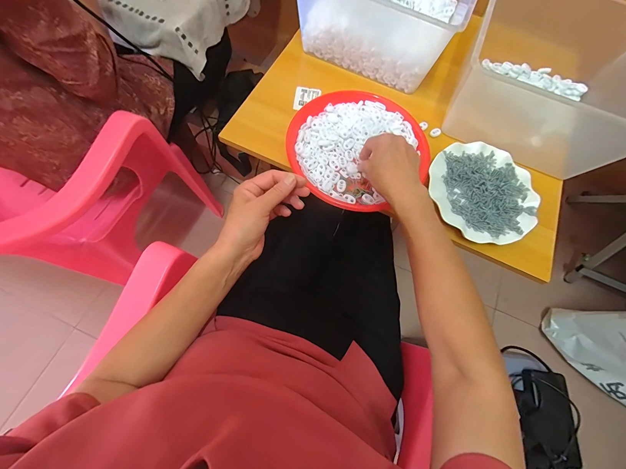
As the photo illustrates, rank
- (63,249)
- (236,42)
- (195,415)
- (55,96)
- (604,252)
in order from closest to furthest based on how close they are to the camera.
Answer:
(195,415) < (55,96) < (63,249) < (604,252) < (236,42)

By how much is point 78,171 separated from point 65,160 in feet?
0.207

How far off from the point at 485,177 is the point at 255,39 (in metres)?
1.006

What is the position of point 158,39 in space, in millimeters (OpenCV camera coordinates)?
(-324, -410, 557)

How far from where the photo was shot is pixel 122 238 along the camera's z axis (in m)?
0.637

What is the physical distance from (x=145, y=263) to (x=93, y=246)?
1.116 feet

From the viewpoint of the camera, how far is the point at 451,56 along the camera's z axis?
22.39 inches

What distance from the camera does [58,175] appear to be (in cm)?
47.5

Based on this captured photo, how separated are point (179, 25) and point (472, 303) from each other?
2.341 feet

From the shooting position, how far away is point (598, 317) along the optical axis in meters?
0.721

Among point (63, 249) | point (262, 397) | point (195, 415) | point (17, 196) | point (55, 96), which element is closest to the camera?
point (195, 415)

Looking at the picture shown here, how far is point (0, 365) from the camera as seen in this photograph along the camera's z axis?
1.057m

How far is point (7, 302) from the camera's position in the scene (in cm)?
100.5

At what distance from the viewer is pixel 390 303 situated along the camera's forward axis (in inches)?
20.03

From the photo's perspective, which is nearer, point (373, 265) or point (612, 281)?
point (373, 265)

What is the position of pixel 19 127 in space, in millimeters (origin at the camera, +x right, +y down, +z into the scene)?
(-431, -156, 389)

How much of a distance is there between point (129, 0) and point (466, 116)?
2.386ft

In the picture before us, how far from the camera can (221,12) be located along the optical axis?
63.0 centimetres

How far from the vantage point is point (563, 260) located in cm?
91.7

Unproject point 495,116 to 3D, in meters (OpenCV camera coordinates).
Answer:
(0.350, -0.226, 0.506)

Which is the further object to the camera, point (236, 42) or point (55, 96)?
point (236, 42)

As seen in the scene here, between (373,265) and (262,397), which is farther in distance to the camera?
(373,265)

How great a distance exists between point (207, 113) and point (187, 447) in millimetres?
840
